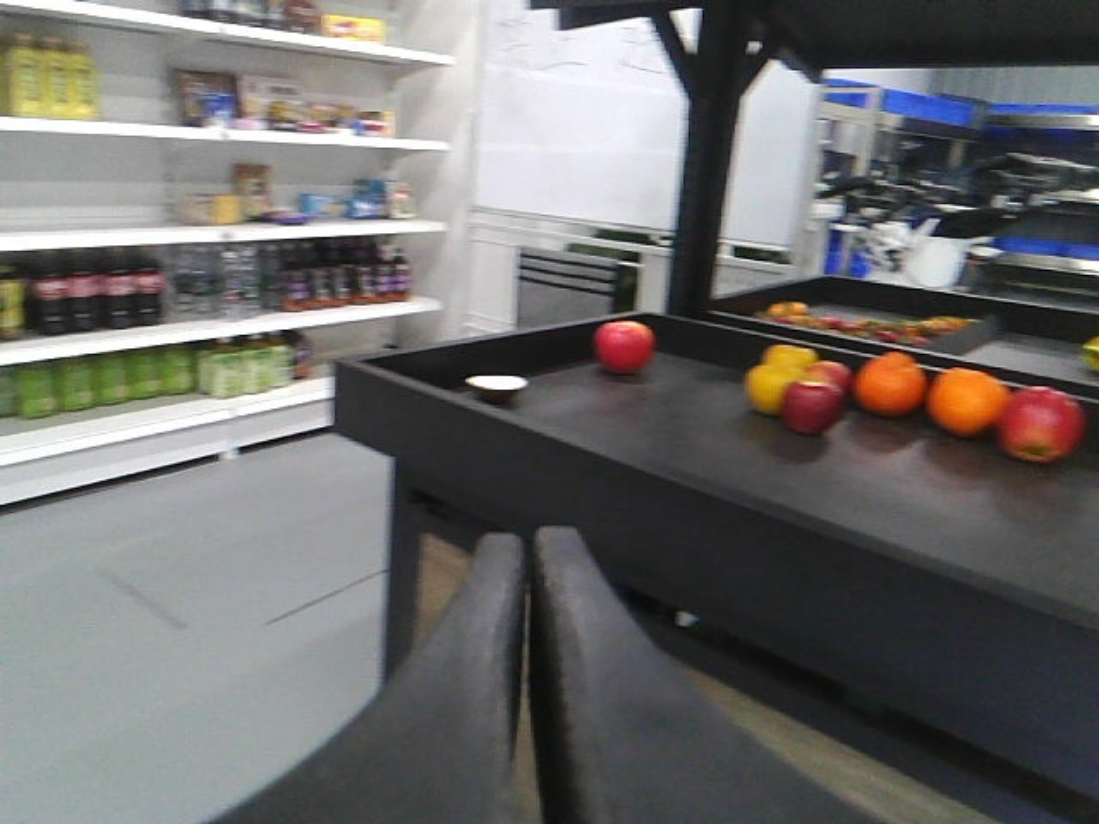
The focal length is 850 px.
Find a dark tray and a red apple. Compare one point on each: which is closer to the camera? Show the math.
Dark tray: pixel (1027, 342), depth ≈ 184.4 cm
Red apple: pixel (1039, 424), depth ≈ 108.1 cm
Comparison: 108.1 < 184.4
Answer: red apple
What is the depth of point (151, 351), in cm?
275.8
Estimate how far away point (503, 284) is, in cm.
293.4
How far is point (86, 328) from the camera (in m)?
2.553
